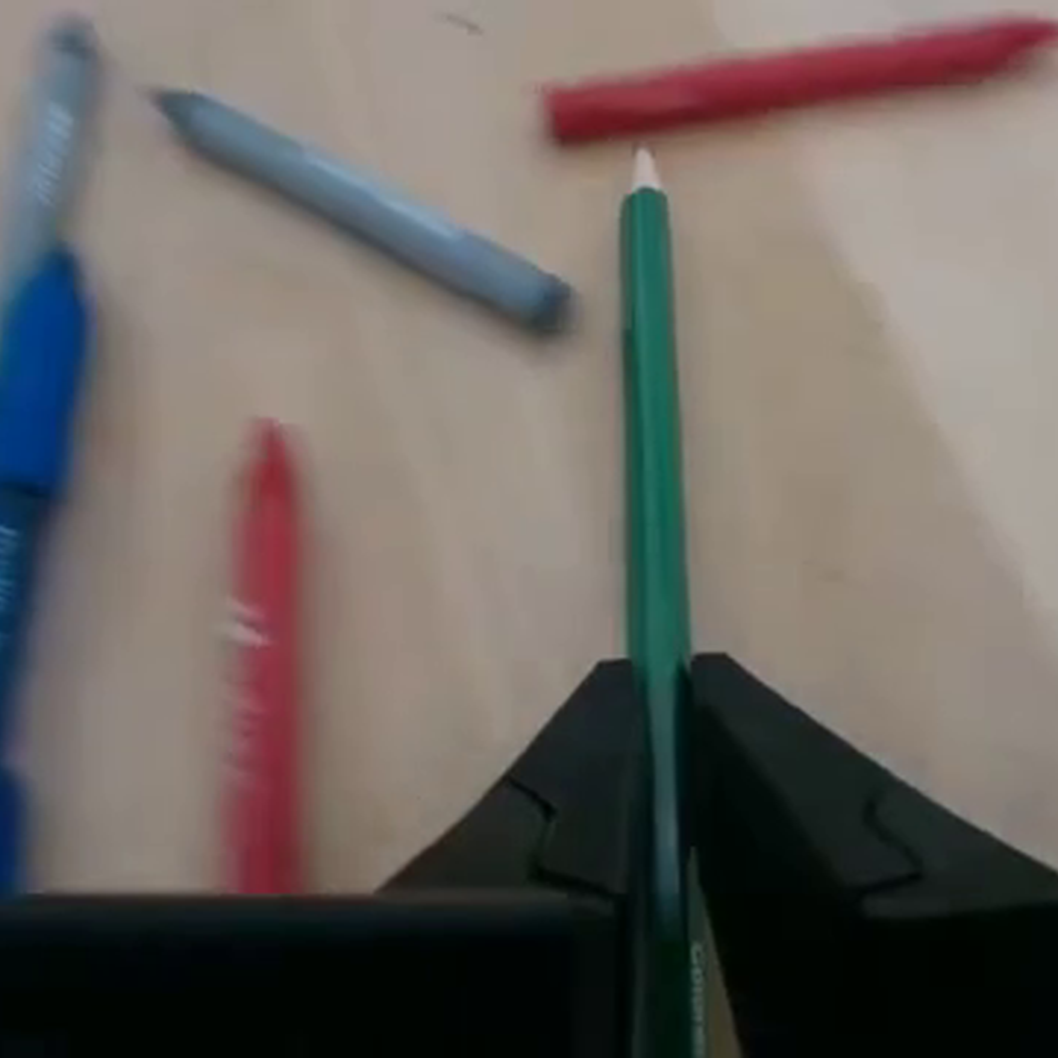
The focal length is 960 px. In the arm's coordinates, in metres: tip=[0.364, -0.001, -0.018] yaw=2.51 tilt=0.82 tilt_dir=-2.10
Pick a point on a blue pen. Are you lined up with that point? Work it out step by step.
Blue pen: at (7, 559)
Going straight down, the gripper lands at: (659, 695)
Error right in the picture ≈ -0.074 m
Error up in the picture ≈ 0.013 m
Picture right, in the arm's axes = (cos(yaw), sin(yaw)) = (cos(2.51), sin(2.51)) = (-0.807, 0.590)
Picture up, in the arm's axes = (-sin(yaw), cos(yaw)) = (-0.590, -0.807)
Move = error right × picture right + error up × picture up = -0.074 × (-0.807, 0.590) + 0.013 × (-0.590, -0.807) = (0.052, -0.054) m
Goal = tip + move = (0.364, -0.001) + (0.052, -0.054) = (0.416, -0.055) m
Length of the move = √(0.052² + (-0.054)²) = 0.075 m
Lined up (within 0.02 m)? 0.075 ≥ 0.02, so no
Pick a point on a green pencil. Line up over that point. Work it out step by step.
Green pencil: at (648, 442)
Going straight down, the gripper lands at: (659, 695)
Error right in the picture ≈ 0.000 m
Error up in the picture ≈ 0.027 m
Picture right, in the arm's axes = (cos(yaw), sin(yaw)) = (cos(2.51), sin(2.51)) = (-0.807, 0.590)
Picture up, in the arm's axes = (-sin(yaw), cos(yaw)) = (-0.590, -0.807)
Move = error right × picture right + error up × picture up = 0.000 × (-0.807, 0.590) + 0.027 × (-0.590, -0.807) = (-0.016, -0.022) m
Goal = tip + move = (0.364, -0.001) + (-0.016, -0.022) = (0.348, -0.023) m
Length of the move = √((-0.016)² + (-0.022)²) = 0.027 m
Lined up to begin with (within 0.02 m)? 0.027 ≥ 0.02, so no
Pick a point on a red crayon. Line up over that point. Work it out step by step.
Red crayon: at (260, 648)
Going straight down, the gripper lands at: (659, 695)
Error right in the picture ≈ -0.043 m
Error up in the picture ≈ 0.002 m
Picture right, in the arm's axes = (cos(yaw), sin(yaw)) = (cos(2.51), sin(2.51)) = (-0.807, 0.590)
Picture up, in the arm's axes = (-sin(yaw), cos(yaw)) = (-0.590, -0.807)
Move = error right × picture right + error up × picture up = -0.043 × (-0.807, 0.590) + 0.002 × (-0.590, -0.807) = (0.034, -0.027) m
Goal = tip + move = (0.364, -0.001) + (0.034, -0.027) = (0.398, -0.028) m
Length of the move = √(0.034² + (-0.027)²) = 0.043 m
Lined up to begin with (within 0.02 m)? 0.043 ≥ 0.02, so no
